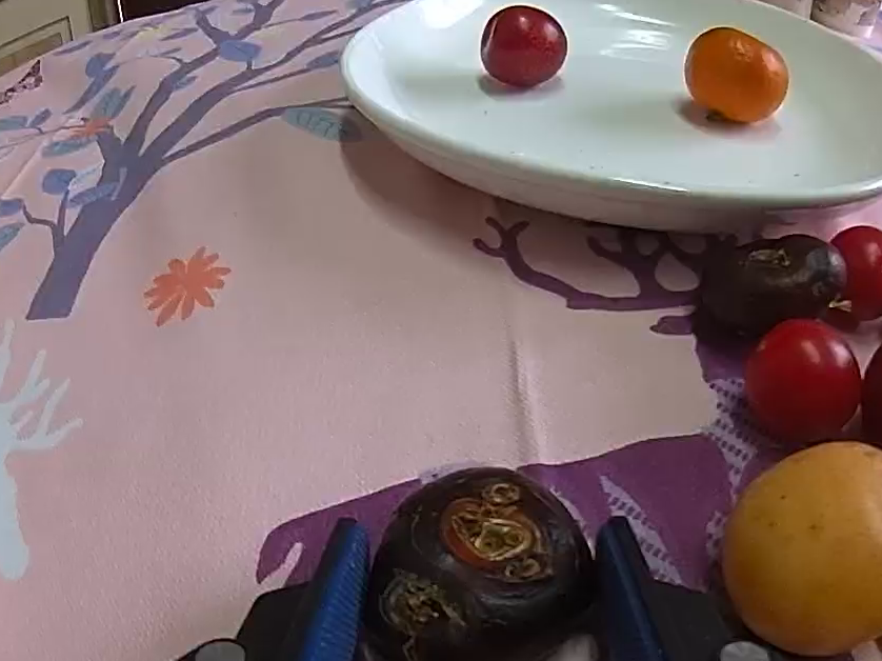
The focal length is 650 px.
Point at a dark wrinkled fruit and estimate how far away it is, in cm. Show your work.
Pixel: (480, 579)
Endpoints: (388, 526), (564, 636)
Span in the image = √((564 − 388)² + (636 − 526)²) = 208 px
Actual span ≈ 3.9 cm
Distance from the camera = focal length × actual span ÷ span in the image = 650 × 3.9 ÷ 208 = 12.2 cm
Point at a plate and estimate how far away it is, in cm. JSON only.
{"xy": [615, 142], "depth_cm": 24.1}
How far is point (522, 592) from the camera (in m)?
0.111
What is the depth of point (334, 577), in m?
0.101
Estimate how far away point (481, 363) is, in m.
0.175
